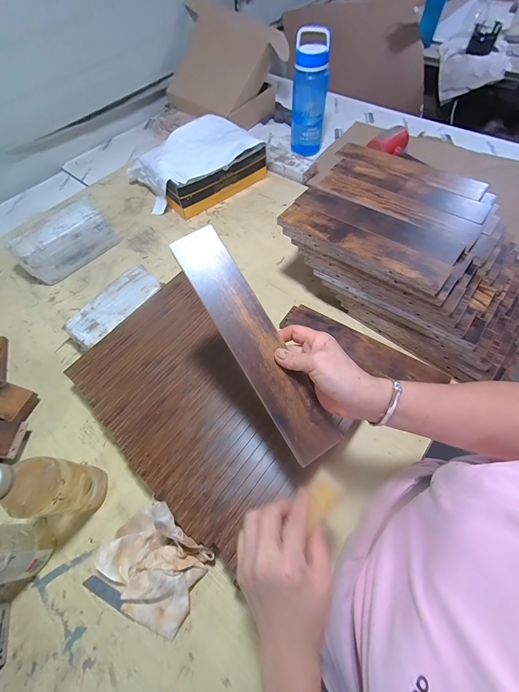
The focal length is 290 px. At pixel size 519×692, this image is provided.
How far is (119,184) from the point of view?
936 mm

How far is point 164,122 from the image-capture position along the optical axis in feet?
3.682

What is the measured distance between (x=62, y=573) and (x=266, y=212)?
34.67 inches

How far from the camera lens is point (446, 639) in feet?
0.623

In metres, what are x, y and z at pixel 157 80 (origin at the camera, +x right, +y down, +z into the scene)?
(-0.395, -1.026, 1.123)

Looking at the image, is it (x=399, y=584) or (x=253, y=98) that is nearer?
(x=399, y=584)

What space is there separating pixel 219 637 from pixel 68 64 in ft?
5.181

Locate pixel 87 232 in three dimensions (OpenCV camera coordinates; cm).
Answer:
(-42.4, -28.0, 71.5)

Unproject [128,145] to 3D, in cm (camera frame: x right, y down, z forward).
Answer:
(-50.3, -77.0, 111.5)

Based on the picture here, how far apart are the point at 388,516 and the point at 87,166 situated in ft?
4.348

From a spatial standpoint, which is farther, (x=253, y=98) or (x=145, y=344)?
(x=253, y=98)

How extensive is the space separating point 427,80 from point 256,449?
1938 millimetres

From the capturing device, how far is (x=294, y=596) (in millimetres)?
246

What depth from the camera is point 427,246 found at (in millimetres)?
497

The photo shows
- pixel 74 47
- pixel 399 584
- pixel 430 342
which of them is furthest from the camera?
pixel 74 47

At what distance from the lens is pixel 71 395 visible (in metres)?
0.579

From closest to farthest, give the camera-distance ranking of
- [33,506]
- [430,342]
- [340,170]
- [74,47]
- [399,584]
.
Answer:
[399,584] → [33,506] → [430,342] → [340,170] → [74,47]

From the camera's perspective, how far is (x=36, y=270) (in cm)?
68.6

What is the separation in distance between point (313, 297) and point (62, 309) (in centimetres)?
59.5

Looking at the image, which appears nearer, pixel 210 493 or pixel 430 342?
pixel 210 493

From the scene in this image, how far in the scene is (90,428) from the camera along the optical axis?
0.544 m

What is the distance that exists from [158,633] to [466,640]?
39.3cm

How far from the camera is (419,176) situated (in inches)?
23.30
